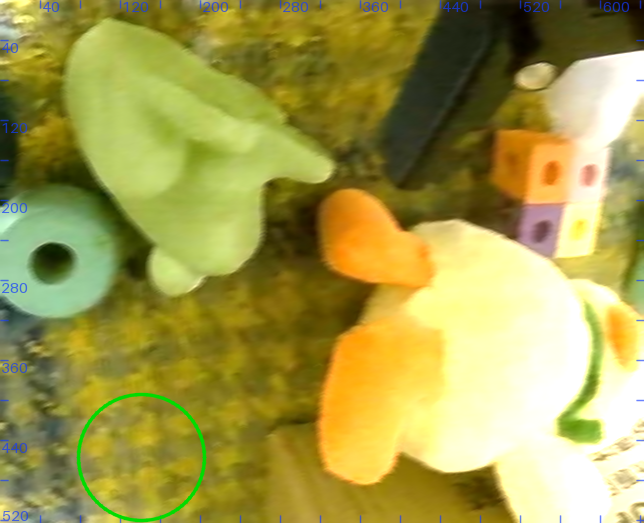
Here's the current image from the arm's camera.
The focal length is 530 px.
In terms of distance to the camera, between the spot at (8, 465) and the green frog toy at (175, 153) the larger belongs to the spot at (8, 465).
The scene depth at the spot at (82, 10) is 0.107 m.
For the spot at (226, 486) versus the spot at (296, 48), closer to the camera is the spot at (296, 48).
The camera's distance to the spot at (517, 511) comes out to 0.128 m.
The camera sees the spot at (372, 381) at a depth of 0.112 m.
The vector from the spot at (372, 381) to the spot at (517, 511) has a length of 0.062 m.
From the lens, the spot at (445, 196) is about 0.169 m away.
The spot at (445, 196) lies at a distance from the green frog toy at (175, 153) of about 0.098 m.
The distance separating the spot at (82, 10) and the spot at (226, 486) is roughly 0.166 m.
